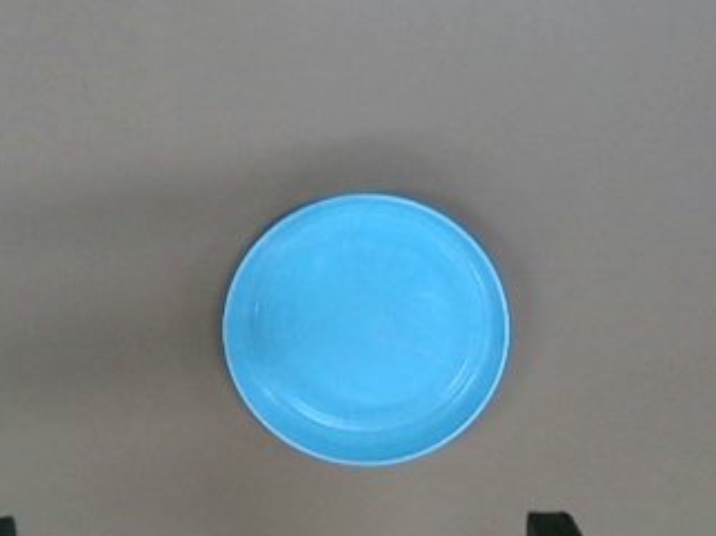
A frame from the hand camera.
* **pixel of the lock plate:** lock plate not visible
* **blue plate pixel:** (x=363, y=328)
* **dist point (x=305, y=303) to point (x=243, y=76) (millimeters):** 165
